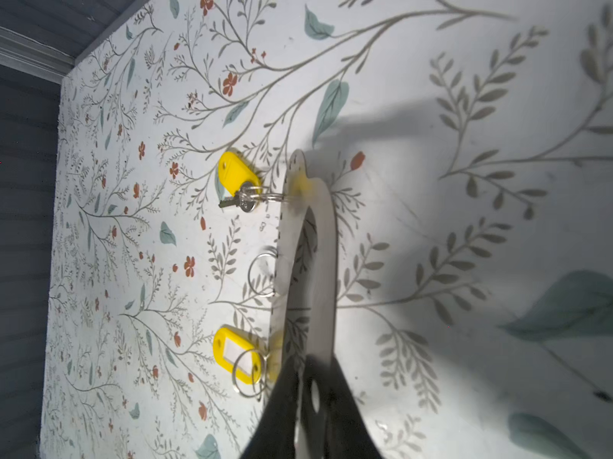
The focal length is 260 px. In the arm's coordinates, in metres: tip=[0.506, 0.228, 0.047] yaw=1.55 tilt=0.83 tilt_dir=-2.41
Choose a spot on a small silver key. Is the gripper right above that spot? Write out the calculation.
Small silver key: at (241, 203)
Going straight down, the gripper lands at: (350, 343)
Error right in the image ≈ -0.073 m
Error up in the image ≈ 0.069 m
Image right, in the arm's axes = (cos(yaw), sin(yaw)) = (cos(1.55), sin(1.55)) = (0.021, 1.000)
Image up, in the arm's axes = (-sin(yaw), cos(yaw)) = (-1.000, 0.021)
Move = error right * image right + error up * image up = -0.073 * (0.021, 1.000) + 0.069 * (-1.000, 0.021) = (-0.071, -0.072) m
Goal = tip + move = (0.506, 0.228) + (-0.071, -0.072) = (0.435, 0.156) m
Length of the move = sqrt((-0.071)^2 + (-0.072)^2) = 0.101 m
Lined up (within 0.02 m)? 0.101 >= 0.02, so no
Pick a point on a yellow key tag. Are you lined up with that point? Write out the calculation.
Yellow key tag: at (235, 170)
Going straight down, the gripper lands at: (350, 343)
Error right in the image ≈ -0.080 m
Error up in the image ≈ 0.090 m
Image right, in the arm's axes = (cos(yaw), sin(yaw)) = (cos(1.55), sin(1.55)) = (0.021, 1.000)
Image up, in the arm's axes = (-sin(yaw), cos(yaw)) = (-1.000, 0.021)
Move = error right * image right + error up * image up = -0.080 * (0.021, 1.000) + 0.090 * (-1.000, 0.021) = (-0.092, -0.078) m
Goal = tip + move = (0.506, 0.228) + (-0.092, -0.078) = (0.414, 0.150) m
Length of the move = sqrt((-0.092)^2 + (-0.078)^2) = 0.121 m
Lined up (within 0.02 m)? 0.121 >= 0.02, so no
